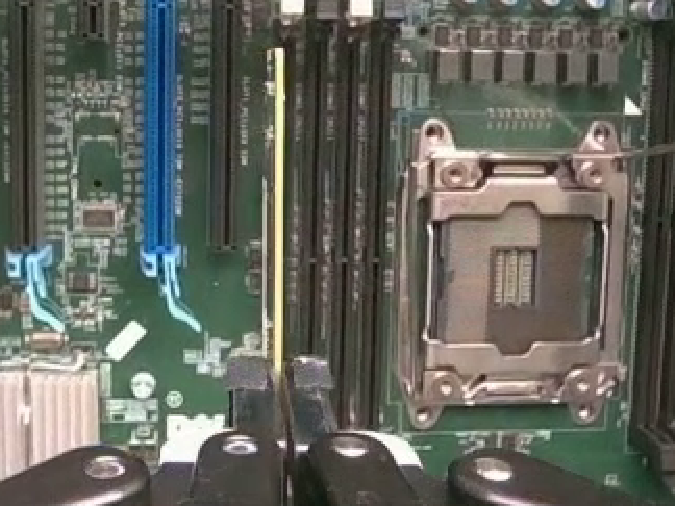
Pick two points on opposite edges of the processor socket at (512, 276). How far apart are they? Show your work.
Actual size ≈ 8.3 cm
Endpoints: (511, 401), (514, 152)
Size in the image = √((514 - 511)² + (401 - 152)²) = 249 px
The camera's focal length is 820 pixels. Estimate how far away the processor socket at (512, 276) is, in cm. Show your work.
Depth = focal length × actual size / size in the image = 820 × 8.3 / 249 = 27.3 cm
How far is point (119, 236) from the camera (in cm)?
26.1
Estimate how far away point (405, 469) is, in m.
0.108
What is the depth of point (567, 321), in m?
0.270
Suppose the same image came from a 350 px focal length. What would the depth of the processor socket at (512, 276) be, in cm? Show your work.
Depth = focal length × actual size / size in the image = 350 × 8.3 / 249 = 11.7 cm
